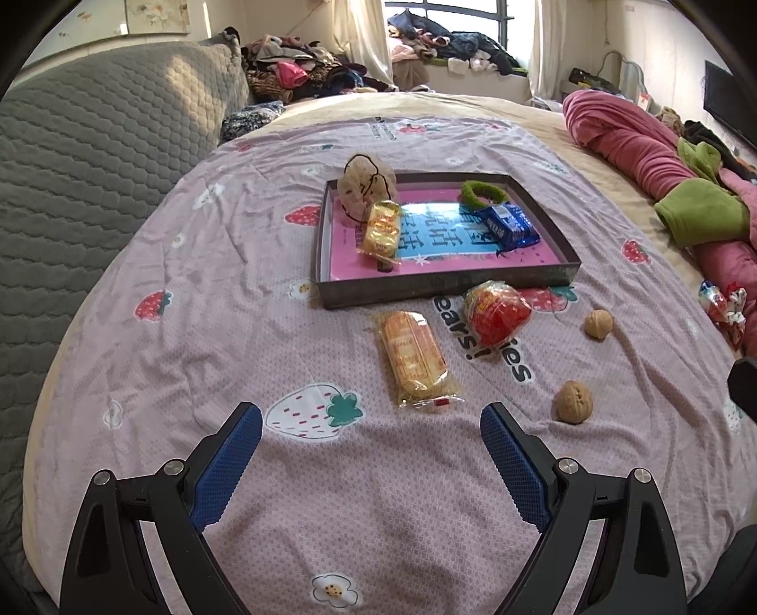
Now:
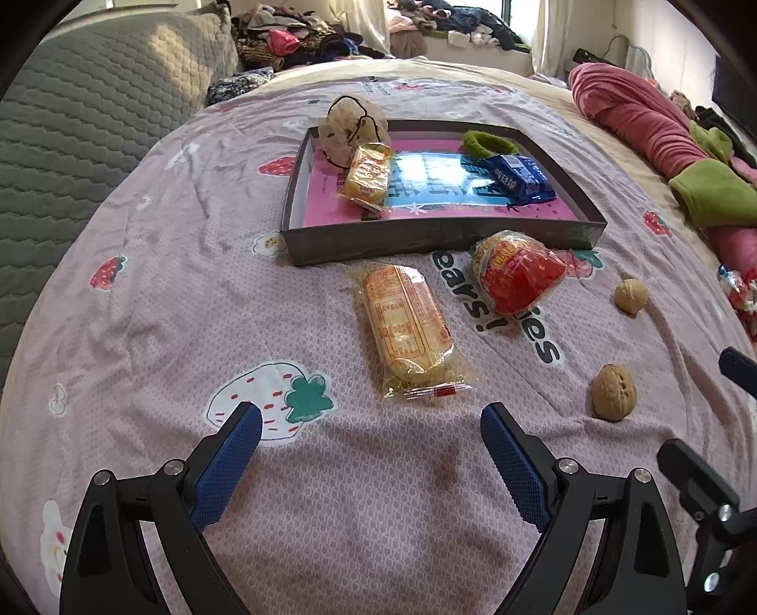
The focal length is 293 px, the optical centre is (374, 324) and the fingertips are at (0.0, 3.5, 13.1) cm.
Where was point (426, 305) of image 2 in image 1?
[428, 342]
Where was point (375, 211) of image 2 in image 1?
[388, 263]
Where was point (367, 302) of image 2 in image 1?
[385, 340]
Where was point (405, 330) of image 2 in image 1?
[413, 360]
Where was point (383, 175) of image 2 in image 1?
[395, 232]
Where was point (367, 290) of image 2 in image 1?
[385, 331]
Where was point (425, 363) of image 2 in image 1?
[428, 382]
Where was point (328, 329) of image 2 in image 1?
[356, 360]
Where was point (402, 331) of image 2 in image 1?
[411, 361]
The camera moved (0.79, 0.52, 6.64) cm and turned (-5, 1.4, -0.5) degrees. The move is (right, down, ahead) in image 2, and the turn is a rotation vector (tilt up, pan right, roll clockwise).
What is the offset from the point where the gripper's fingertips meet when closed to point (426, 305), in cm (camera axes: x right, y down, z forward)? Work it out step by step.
Match in image 1: (428, 342)
Lens distortion: small
With the camera's turn undone = (428, 342) rotated by (5, -1.4, 0.5) degrees = (420, 317)
Disparity in y = 317 - 305 = 12 px
Pixels from centre = 317 - 324 = -7 px
Depth = (focal length * move down - pixels from centre * move ahead) / disparity = (293 * 0.52 - (-7) * 6.64) / 12 = (152.36 - (-46.48)) / 12 = 198.84 / 12 = 16.6 cm
Right of the camera = (x - centre x) * depth / focal length = (426 - 374) * 16.6 / 293 = 2.9 cm
Down from the camera = (y - centre y) * depth / focal length = (305 - 324) * 16.6 / 293 = -1.1 cm
From the fingertips = (right, down, depth) - fingertips = (2.9, -1.1, 16.6) - (0.0, 3.5, 13.1) = (2.9, -4.6, 3.5) cm
Is that point where the fingertips would close? no
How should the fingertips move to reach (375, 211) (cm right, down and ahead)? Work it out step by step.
Match in image 1: (388, 263)
Lens distortion: too large to triangulate
Depth ≈ 24.1 cm
Right of the camera ≈ 0.2 cm
Down from the camera ≈ -9.8 cm
From the fingertips = (right, down, depth) - fingertips = (0.2, -9.8, 24.1) - (0.0, 3.5, 13.1) = (0.2, -13.3, 11.0) cm
Is that point where the fingertips would close? no
